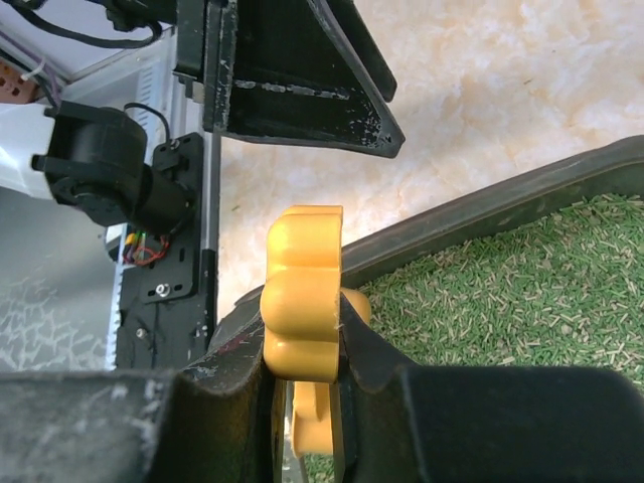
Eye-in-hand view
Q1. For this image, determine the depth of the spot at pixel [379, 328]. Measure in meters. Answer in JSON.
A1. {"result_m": 0.303}

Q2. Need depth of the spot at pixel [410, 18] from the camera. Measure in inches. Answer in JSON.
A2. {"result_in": 16.0}

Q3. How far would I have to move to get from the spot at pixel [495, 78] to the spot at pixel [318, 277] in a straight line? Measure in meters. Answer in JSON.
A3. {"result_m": 0.343}

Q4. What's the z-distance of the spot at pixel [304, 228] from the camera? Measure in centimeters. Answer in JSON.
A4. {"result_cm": 8.8}

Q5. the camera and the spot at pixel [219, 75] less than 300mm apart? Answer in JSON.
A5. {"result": true}

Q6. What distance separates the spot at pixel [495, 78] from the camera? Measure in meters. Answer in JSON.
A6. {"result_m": 0.347}

